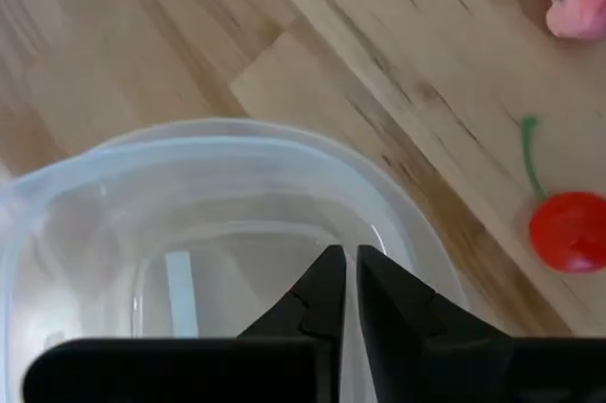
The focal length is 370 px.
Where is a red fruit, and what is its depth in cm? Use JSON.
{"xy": [576, 224], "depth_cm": 10.9}
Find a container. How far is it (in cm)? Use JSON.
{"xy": [150, 241], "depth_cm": 15.9}
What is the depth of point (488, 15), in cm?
12.7
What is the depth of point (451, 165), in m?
0.130
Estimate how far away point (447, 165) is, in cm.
13.0
